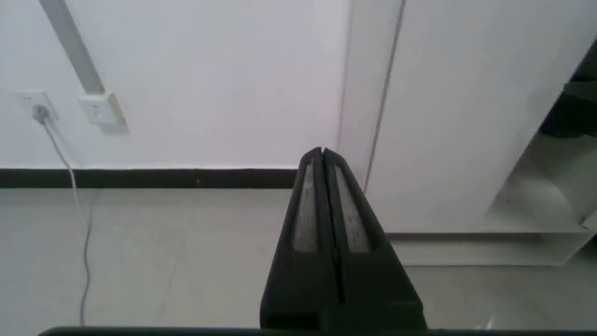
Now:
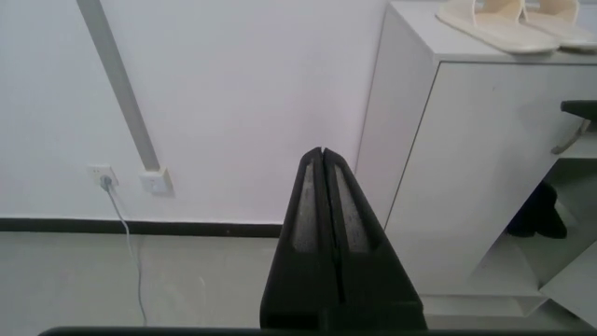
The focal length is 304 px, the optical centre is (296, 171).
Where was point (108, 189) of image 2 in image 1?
[45, 124]
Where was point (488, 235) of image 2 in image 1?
[518, 125]
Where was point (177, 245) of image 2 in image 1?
[136, 199]
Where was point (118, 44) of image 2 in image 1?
out of view
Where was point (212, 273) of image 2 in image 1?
[175, 227]
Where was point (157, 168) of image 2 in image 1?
[100, 91]
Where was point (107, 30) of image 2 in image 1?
out of view
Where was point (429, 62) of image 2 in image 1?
out of view
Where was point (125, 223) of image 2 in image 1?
[72, 173]
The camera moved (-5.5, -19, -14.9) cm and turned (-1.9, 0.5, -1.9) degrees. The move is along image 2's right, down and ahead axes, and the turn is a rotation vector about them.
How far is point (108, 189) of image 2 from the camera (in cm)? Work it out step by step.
In image 1: (45, 124)
Lens distortion: small
Corrected for the turn = (45, 124) rotated by (1.9, -0.5, 1.9) degrees = (41, 105)
Parallax in y = 105 - 189 = -84 px
Pixels from centre = 105 - 171 = -66 px
Depth = (focal length * move down - pixels from centre * move ahead) / parallax = (304 * (-19) - (-66) * (-14.9)) / (-84) = (-5776 - 983.4) / (-84) = -6759.4 / (-84) = 80.5 cm
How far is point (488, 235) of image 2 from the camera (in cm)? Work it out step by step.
In image 1: (518, 125)
Lens distortion: small
Corrected for the turn = (518, 125) rotated by (1.9, -0.5, 1.9) degrees = (517, 122)
Parallax in y = 122 - 235 = -113 px
Pixels from centre = 122 - 171 = -49 px
Depth = (focal length * move down - pixels from centre * move ahead) / parallax = (304 * (-19) - (-49) * (-14.9)) / (-113) = (-5776 - 730.1) / (-113) = -6506.1 / (-113) = 57.6 cm
